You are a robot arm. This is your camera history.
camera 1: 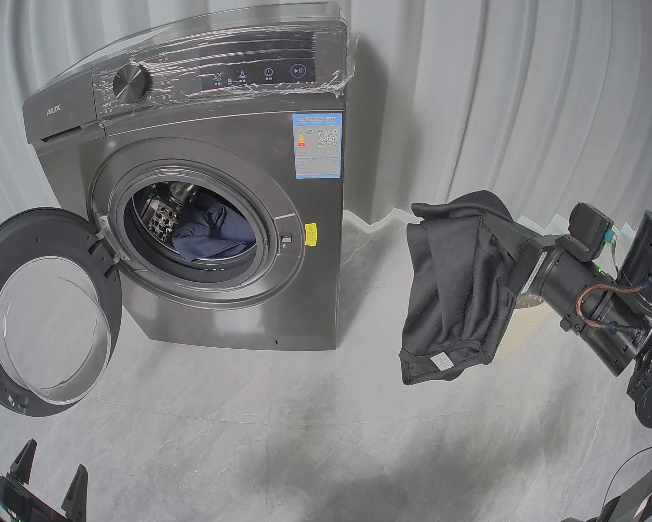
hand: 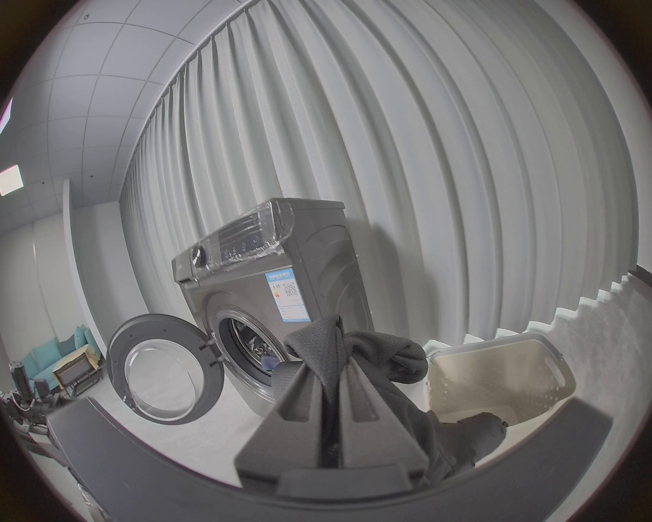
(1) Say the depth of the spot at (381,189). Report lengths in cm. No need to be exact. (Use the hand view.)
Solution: I'd say 70 cm.
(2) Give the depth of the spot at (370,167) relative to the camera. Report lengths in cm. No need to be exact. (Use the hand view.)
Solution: Roughly 70 cm from the viewpoint.
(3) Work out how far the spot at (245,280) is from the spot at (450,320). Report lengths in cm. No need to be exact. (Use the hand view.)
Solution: Somewhere around 91 cm.
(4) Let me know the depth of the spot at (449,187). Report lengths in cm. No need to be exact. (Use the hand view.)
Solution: It's roughly 60 cm from the lens.
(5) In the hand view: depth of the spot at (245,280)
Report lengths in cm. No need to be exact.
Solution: 37 cm.
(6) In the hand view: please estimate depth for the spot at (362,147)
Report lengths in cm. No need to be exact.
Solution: Approximately 69 cm.
